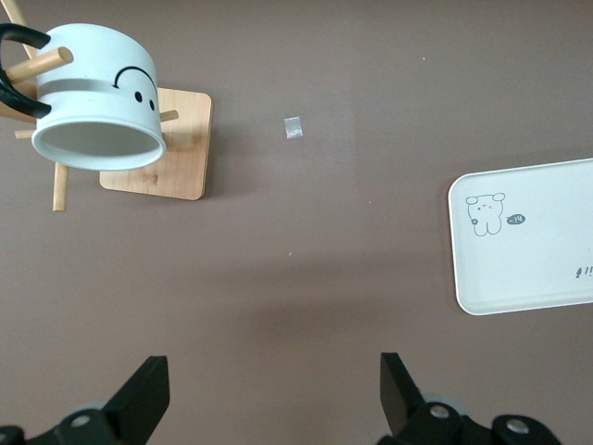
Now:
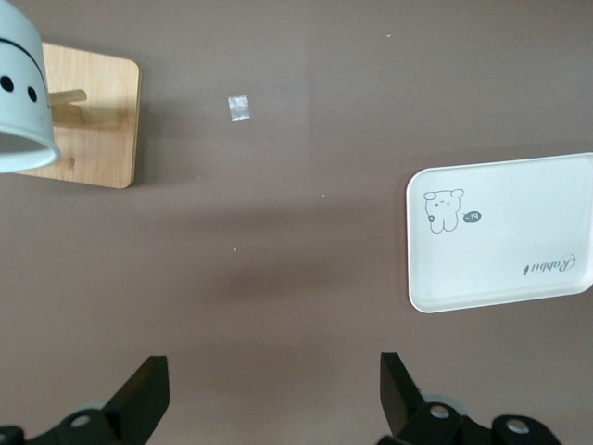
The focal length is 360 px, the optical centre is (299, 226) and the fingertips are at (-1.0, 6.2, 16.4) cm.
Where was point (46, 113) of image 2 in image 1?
[158, 119]
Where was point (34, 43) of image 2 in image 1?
[153, 71]
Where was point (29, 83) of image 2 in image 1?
[150, 97]
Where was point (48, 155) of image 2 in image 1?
[157, 152]
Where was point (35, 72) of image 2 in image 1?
[153, 90]
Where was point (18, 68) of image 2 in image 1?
[145, 87]
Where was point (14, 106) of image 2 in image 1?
[142, 111]
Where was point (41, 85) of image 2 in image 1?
[156, 99]
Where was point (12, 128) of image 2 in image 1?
[141, 126]
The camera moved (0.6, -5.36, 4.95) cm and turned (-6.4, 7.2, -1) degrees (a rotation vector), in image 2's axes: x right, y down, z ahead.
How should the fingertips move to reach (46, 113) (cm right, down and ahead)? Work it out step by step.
In image 1: (158, 119)
Lens distortion: small
With the camera's turn undone = (158, 119) rotated by (6.4, -7.2, 1) degrees = (98, 62)
Disparity in x = 98 - 46 = 52 px
Pixels from centre = 98 - 299 = -201 px
Depth = (focal length * move right - pixels from centre * move ahead) / disparity = (360 * 0.6 - (-201) * 4.95) / 52 = (216 - (-994.95)) / 52 = 1210.95 / 52 = 23.3 cm
Right of the camera ~ -16.5 cm
Down from the camera ~ -7.4 cm
From the fingertips = (right, down, depth) - fingertips = (-16.5, -7.4, 23.3) - (-1.0, 6.2, 16.4) = (-15.5, -13.6, 6.9) cm
Between the fingers? no
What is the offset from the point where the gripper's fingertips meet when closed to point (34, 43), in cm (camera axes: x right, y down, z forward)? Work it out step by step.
In image 1: (153, 71)
Lens distortion: small
With the camera's turn undone = (153, 71) rotated by (6.4, -7.2, 1) degrees = (90, 5)
Disparity in x = 90 - 34 = 56 px
Pixels from centre = 90 - 299 = -209 px
Depth = (focal length * move right - pixels from centre * move ahead) / disparity = (360 * 0.6 - (-209) * 4.95) / 56 = (216 - (-1034.55)) / 56 = 1250.55 / 56 = 22.3 cm
Right of the camera ~ -16.5 cm
Down from the camera ~ -11.5 cm
From the fingertips = (right, down, depth) - fingertips = (-16.5, -11.5, 22.3) - (-1.0, 6.2, 16.4) = (-15.5, -17.7, 5.9) cm
Between the fingers? no
